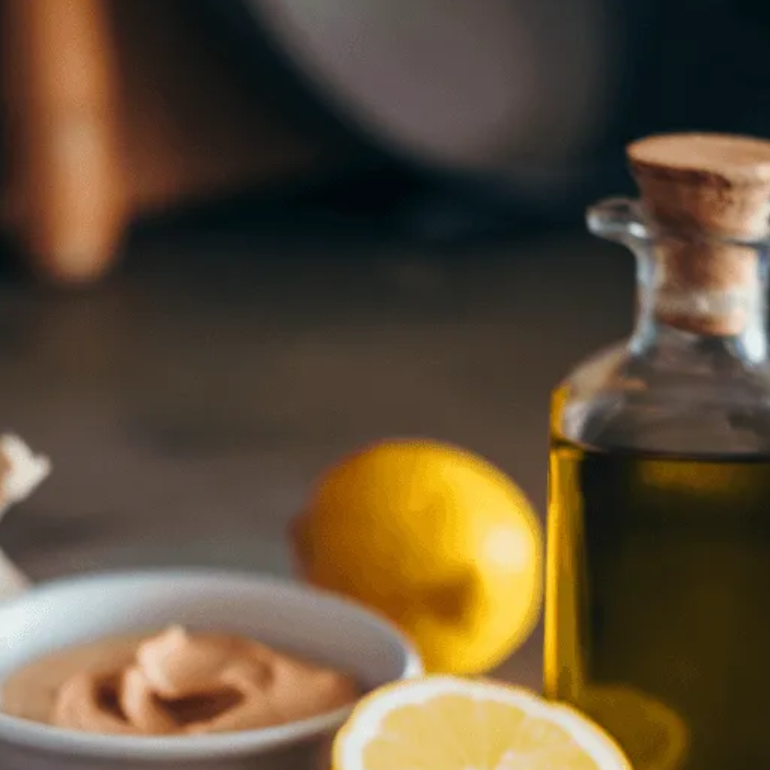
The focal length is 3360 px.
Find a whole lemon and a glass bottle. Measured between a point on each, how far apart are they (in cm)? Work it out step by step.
Whole lemon: at (430, 548), depth ≈ 80.3 cm
Glass bottle: at (701, 522), depth ≈ 71.9 cm
Offset across the image ≈ 5.2 cm
Depth offset = 80.3 − 71.9 = 8.4 cm
Distance = √(offset across the image² + depth offset²) = √(5.2² + 8.4²) = 9.9 cm
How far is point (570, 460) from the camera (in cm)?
72.7
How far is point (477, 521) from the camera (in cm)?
80.6
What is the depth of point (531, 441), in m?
1.07
